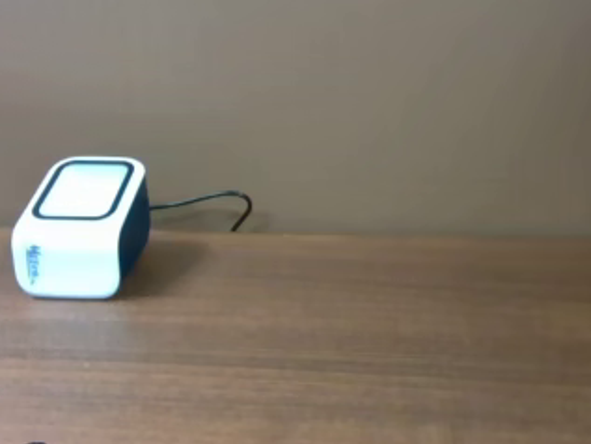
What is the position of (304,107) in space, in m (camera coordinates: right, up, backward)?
(0.011, 0.111, -0.599)

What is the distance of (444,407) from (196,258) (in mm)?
294

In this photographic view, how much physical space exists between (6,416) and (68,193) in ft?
0.701

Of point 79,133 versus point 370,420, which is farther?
point 79,133

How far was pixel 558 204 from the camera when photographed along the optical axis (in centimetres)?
60.6

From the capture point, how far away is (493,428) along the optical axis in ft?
1.170

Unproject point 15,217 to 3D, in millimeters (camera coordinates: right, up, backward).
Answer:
(-298, 4, -679)

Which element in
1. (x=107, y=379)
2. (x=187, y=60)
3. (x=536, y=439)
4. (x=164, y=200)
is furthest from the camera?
(x=164, y=200)

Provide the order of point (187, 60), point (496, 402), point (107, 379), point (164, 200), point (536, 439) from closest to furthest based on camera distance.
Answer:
point (536, 439) → point (496, 402) → point (107, 379) → point (187, 60) → point (164, 200)

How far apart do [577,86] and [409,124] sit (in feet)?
0.536

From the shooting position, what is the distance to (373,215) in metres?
0.633

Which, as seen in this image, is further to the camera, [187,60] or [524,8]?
[187,60]

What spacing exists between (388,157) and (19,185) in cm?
38.7

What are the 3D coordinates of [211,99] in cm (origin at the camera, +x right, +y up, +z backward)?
(-8.0, 11.8, -60.7)

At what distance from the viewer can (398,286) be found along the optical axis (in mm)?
524

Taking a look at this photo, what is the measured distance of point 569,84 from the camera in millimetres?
561

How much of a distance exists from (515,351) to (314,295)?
0.172 meters

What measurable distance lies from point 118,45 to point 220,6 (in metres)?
0.107

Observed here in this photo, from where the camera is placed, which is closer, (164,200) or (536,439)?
(536,439)

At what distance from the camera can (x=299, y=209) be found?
0.639 metres

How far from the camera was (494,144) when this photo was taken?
59.1 centimetres

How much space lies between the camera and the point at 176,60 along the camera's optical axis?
59.7 cm

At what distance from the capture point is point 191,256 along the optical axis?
59.0 centimetres
